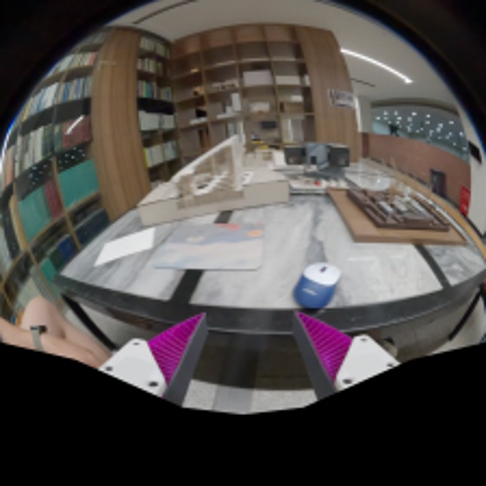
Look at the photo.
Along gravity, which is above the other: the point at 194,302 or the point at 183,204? point at 183,204
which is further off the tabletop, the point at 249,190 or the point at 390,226 point at 249,190
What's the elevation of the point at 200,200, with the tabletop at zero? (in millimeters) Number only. 53
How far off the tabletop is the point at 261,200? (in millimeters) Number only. 21
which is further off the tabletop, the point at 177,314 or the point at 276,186 point at 276,186
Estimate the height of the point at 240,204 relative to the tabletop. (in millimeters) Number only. 17
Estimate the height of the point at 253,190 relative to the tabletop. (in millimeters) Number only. 58
